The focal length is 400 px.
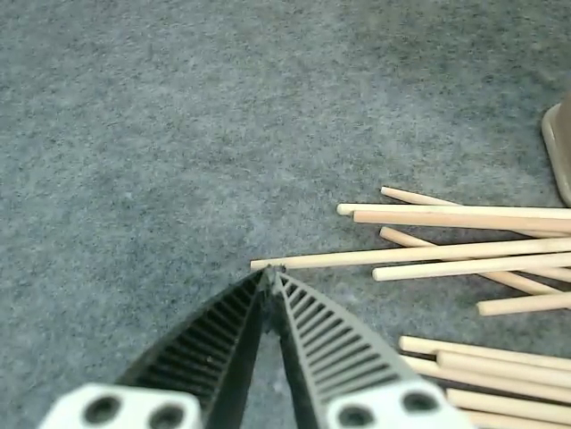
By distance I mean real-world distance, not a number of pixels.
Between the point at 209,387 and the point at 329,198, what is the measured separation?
0.425 ft

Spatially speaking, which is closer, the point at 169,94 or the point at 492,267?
the point at 492,267

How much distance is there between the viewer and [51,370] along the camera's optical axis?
0.18 meters

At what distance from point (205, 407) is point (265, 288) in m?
0.05

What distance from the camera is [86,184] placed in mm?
224

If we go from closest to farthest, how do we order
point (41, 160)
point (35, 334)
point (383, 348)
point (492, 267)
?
point (383, 348), point (492, 267), point (35, 334), point (41, 160)

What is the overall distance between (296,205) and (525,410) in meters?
0.12

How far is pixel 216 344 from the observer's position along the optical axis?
0.10 metres

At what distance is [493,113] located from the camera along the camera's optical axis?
8.29 inches

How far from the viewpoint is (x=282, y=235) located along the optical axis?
7.59 inches

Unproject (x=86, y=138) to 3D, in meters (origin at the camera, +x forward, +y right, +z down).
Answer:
(0.240, -0.118, -0.046)

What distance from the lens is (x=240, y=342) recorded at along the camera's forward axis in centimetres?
10.1

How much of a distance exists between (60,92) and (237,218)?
0.528 feet

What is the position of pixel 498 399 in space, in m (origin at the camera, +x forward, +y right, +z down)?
(0.145, 0.077, 0.066)

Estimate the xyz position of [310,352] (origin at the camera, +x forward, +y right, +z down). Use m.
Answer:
(0.093, 0.006, 0.031)

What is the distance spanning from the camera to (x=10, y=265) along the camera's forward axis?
0.20 meters

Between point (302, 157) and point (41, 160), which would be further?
point (41, 160)

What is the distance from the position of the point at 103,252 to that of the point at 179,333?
4.85 inches

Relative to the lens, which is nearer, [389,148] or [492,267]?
[492,267]

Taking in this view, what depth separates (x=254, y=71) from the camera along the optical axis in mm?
250

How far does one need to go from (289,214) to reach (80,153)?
5.19 inches

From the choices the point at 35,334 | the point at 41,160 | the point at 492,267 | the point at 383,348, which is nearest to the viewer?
the point at 383,348

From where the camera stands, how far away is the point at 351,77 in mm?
237
